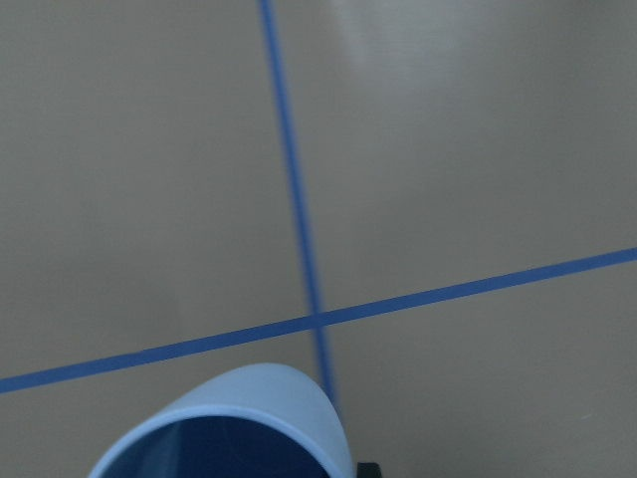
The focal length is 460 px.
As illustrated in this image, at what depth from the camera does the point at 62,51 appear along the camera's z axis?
1.217ft

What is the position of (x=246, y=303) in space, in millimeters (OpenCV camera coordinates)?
(-55, 47, 352)

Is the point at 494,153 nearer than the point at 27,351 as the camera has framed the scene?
No

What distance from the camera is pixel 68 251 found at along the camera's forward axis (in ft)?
1.139

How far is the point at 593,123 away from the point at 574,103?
0.024 meters

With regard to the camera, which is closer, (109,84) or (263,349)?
(263,349)

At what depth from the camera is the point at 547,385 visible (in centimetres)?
36.1

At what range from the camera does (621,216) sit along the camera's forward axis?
38.8 centimetres

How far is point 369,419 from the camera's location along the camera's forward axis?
346 millimetres

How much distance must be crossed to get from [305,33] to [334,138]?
0.096 metres

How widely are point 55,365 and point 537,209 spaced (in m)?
0.392

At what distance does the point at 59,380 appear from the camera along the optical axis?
333 mm

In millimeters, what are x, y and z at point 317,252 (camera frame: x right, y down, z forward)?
(-2, 8, 362)

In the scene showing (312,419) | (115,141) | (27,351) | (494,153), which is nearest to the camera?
(312,419)

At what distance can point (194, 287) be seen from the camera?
0.351 meters

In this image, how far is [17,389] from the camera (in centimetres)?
33.0

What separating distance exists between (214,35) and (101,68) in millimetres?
95

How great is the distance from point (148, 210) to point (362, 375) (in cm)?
20.7

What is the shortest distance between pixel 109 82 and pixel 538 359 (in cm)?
40.5

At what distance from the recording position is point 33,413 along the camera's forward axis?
1.076 ft

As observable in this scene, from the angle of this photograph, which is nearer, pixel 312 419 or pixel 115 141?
pixel 312 419

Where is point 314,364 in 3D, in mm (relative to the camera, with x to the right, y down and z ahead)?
(-4, 93, 348)

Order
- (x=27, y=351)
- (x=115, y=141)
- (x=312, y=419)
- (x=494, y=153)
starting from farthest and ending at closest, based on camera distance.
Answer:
(x=494, y=153)
(x=115, y=141)
(x=27, y=351)
(x=312, y=419)
